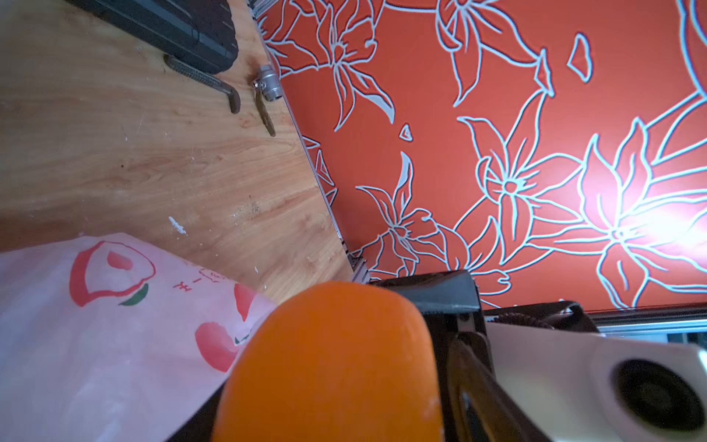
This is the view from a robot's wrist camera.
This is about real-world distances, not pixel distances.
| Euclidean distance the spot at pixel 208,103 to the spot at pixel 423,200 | 20.8 inches |
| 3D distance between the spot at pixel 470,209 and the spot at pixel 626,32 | 16.4 inches |
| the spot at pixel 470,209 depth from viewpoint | 25.6 inches |
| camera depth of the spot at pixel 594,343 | 4.3 inches |
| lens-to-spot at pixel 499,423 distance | 2.5 inches |
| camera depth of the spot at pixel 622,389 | 3.8 inches |
